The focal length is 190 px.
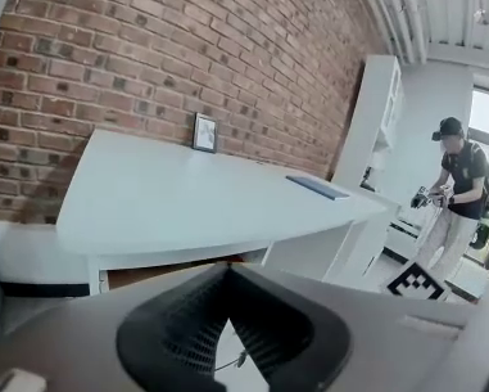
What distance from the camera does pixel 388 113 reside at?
1.406 m

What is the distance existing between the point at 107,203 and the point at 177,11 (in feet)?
2.381

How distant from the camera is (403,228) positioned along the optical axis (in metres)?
1.337

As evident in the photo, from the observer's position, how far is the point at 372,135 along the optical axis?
1400 mm

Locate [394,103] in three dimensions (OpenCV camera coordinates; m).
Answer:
(1.401, -0.801, 1.432)

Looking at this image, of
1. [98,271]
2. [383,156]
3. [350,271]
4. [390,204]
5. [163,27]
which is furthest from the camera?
[383,156]

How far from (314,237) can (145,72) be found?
0.939m

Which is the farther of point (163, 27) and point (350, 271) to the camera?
point (350, 271)

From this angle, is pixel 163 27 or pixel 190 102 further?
pixel 190 102

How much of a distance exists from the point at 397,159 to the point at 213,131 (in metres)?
2.522

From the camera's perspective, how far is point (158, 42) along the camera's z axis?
50.0cm

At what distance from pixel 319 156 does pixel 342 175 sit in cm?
30.2

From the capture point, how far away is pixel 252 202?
35.3cm

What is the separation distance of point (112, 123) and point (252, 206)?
0.557 meters

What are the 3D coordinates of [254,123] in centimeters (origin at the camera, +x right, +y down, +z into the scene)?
(5.5, -36.5, 92.5)

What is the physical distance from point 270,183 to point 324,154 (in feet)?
3.799

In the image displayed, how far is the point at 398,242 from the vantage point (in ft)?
7.145

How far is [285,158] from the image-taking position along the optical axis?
1.208m

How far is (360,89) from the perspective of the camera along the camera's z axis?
140.9 cm

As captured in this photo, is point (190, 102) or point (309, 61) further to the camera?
point (309, 61)

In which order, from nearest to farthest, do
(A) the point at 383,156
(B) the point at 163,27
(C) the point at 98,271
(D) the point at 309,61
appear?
1. (C) the point at 98,271
2. (B) the point at 163,27
3. (D) the point at 309,61
4. (A) the point at 383,156

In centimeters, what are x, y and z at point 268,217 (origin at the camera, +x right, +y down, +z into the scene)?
(3.8, 3.5, 30.6)

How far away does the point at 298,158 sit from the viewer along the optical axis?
1.304m
